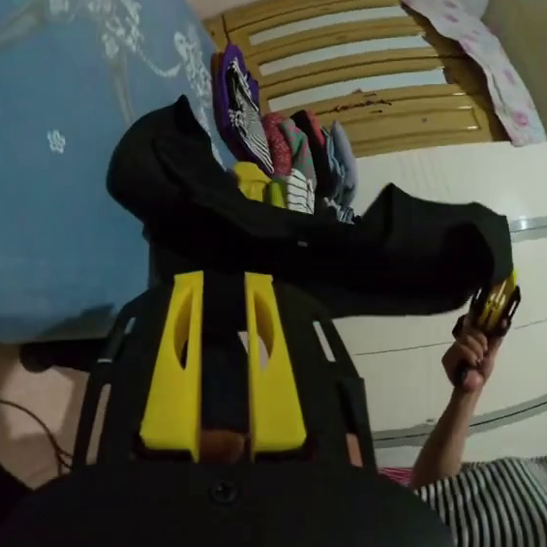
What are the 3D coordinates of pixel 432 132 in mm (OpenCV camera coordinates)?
(1127, -958, 1603)

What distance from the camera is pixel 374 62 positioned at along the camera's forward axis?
67.79 inches

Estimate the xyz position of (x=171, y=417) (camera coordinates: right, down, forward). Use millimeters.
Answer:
(-25, 37, 61)

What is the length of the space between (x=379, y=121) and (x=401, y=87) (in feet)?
1.256

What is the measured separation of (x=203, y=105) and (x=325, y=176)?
773 millimetres

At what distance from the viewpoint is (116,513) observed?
34mm

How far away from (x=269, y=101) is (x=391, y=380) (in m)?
2.156

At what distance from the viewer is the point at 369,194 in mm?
1633

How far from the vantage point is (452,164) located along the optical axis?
1.526 m

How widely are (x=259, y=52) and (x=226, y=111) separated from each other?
1854 mm

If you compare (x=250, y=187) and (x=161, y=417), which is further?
(x=250, y=187)

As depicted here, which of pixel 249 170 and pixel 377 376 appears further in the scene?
pixel 377 376

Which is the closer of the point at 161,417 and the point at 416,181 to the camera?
the point at 161,417

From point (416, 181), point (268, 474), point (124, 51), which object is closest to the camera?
point (268, 474)

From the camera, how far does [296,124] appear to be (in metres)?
1.309

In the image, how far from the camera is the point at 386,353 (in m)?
1.590

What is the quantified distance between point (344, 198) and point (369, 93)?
1.053 meters

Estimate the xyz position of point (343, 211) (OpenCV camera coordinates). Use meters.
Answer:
(0.344, -0.300, 1.311)

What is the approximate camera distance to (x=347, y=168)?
1.294 m

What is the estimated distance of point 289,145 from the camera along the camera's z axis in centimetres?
126.1

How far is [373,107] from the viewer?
1.710 m

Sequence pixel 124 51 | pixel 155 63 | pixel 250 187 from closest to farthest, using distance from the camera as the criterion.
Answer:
pixel 124 51
pixel 155 63
pixel 250 187

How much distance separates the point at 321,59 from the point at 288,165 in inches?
54.00
